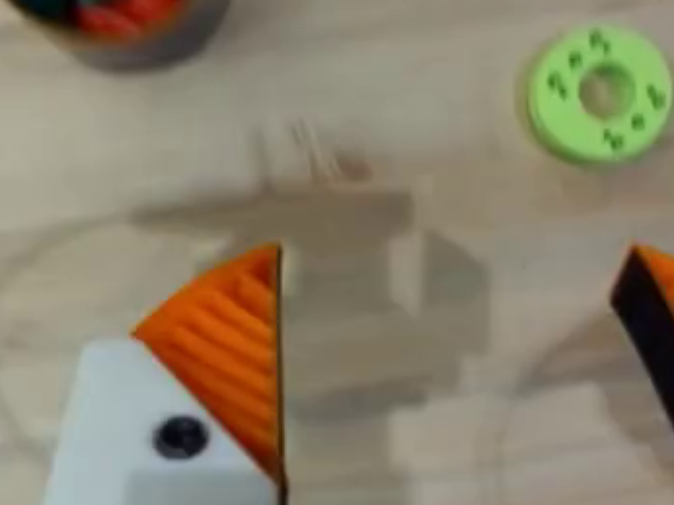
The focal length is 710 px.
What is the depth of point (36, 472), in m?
0.46
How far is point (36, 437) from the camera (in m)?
0.46
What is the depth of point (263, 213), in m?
0.49
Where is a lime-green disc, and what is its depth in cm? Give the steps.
Pixel: (602, 55)
Endpoints: (528, 95), (673, 95)
Size in pixels = 673 - 528 = 145 px
Actual size ≈ 9.4 cm
Depth = focal length · actual size / size in pixels = 710 · 9.4 / 145 = 46.0 cm
